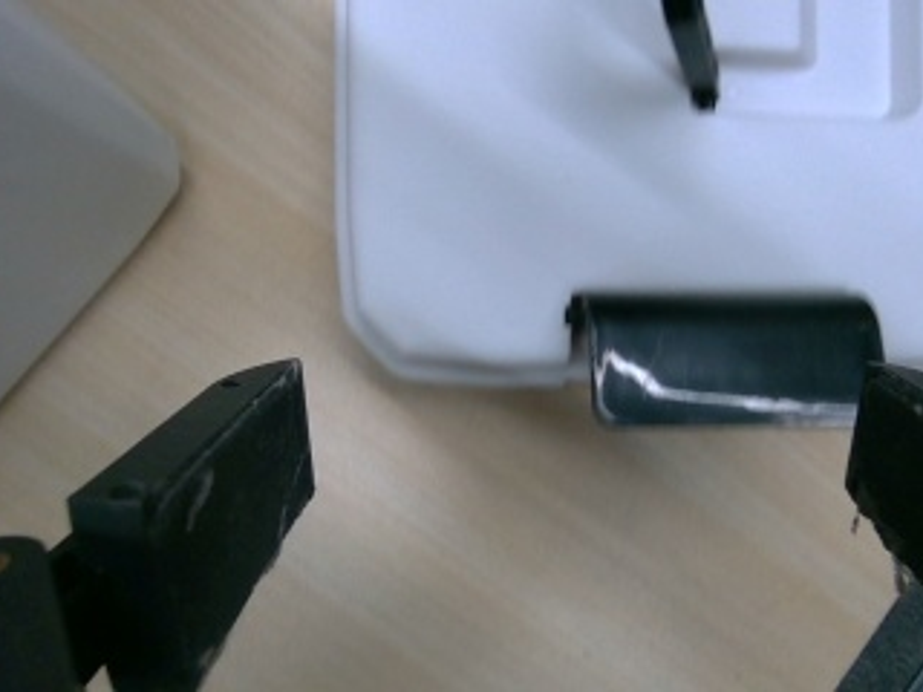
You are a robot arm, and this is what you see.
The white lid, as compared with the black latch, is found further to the left in the image.
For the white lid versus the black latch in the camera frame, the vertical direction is up.
